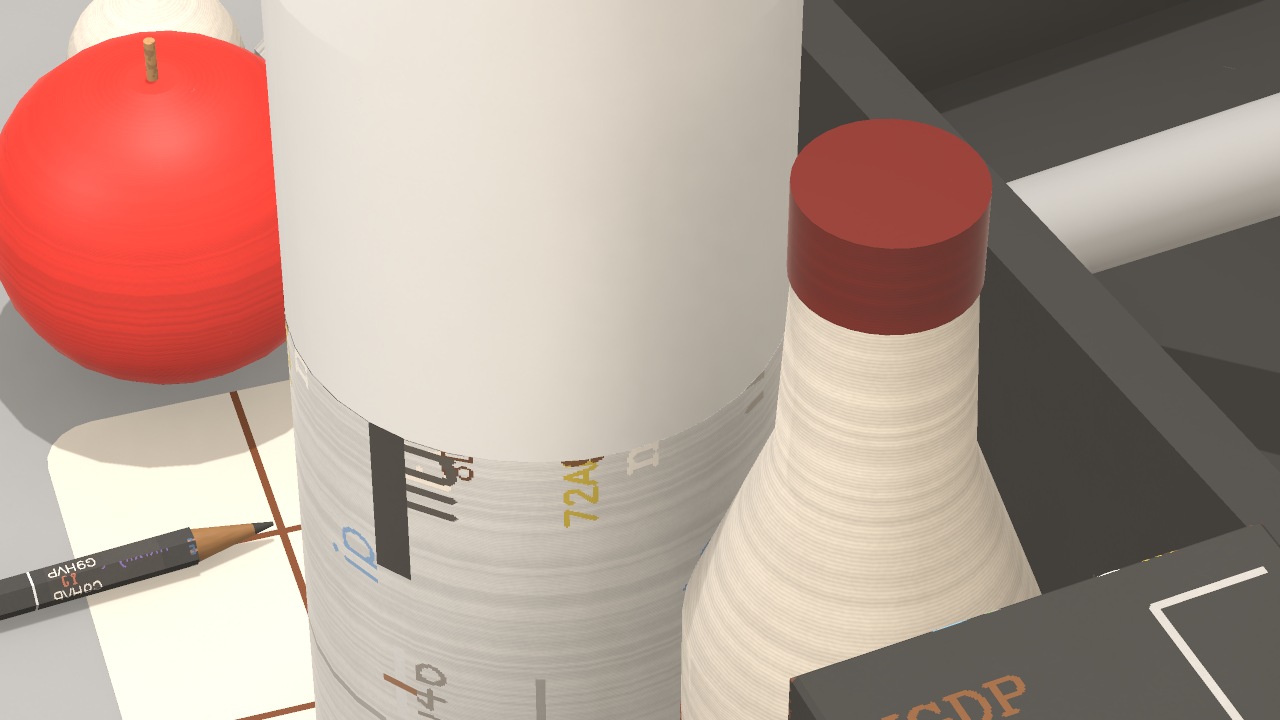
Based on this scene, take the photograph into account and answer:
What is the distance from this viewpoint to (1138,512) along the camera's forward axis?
0.722 metres

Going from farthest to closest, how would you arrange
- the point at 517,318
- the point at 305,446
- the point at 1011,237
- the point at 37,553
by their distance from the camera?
the point at 37,553
the point at 1011,237
the point at 305,446
the point at 517,318

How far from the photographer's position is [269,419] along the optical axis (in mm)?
880

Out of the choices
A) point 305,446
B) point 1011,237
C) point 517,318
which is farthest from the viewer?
point 1011,237

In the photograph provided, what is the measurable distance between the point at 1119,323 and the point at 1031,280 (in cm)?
1.9

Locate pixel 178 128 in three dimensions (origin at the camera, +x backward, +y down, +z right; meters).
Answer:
(-0.843, -0.050, -0.099)

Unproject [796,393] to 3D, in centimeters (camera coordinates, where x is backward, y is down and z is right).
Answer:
(-60.1, 0.5, 2.4)

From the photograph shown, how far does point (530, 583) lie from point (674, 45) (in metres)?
0.112

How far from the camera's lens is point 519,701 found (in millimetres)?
687

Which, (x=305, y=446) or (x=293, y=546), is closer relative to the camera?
(x=305, y=446)

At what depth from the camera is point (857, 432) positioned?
23.50 inches

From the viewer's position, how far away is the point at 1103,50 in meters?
0.975

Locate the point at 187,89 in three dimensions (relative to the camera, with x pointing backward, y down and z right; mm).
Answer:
(-850, -59, -98)

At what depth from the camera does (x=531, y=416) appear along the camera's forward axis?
2.101 ft

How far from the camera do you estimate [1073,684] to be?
0.511 metres

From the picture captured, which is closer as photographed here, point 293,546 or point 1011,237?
point 1011,237

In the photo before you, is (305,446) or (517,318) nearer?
(517,318)

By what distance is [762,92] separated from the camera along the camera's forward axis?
24.42 inches

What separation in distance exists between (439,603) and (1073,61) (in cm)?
34.9

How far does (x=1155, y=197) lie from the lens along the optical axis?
84.0cm

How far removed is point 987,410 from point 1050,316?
0.042 meters

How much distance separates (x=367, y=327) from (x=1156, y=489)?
6.25 inches

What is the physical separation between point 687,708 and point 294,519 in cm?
22.4
